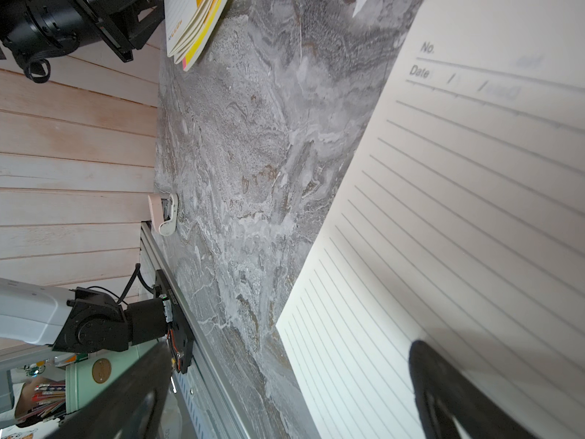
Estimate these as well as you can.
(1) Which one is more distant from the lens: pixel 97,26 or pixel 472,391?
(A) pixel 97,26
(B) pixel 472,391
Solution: A
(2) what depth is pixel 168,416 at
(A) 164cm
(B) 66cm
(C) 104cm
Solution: B
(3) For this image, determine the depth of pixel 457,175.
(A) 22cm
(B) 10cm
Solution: B
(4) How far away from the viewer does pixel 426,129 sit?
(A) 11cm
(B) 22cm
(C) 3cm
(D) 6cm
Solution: A
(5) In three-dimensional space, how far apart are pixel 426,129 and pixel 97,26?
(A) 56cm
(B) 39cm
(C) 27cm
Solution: B
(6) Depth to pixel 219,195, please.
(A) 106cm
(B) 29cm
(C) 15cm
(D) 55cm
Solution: B
